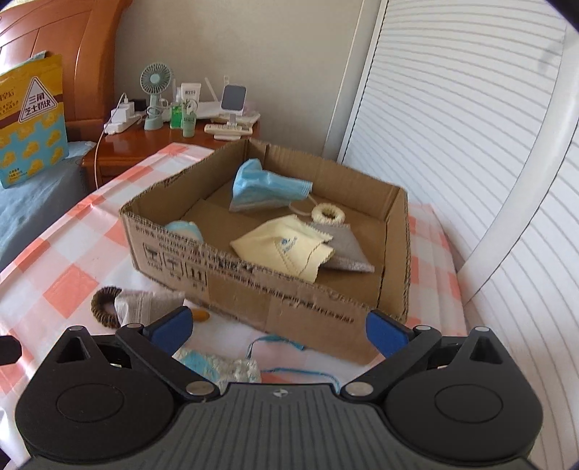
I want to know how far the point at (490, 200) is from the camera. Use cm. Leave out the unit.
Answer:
33.1
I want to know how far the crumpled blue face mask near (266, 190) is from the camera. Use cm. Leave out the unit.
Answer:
31.1
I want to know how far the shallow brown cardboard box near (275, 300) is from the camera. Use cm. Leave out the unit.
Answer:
19.8
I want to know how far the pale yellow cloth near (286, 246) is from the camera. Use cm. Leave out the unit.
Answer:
28.8
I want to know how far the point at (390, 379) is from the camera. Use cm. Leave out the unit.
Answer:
6.0
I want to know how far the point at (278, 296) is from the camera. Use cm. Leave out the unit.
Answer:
19.4
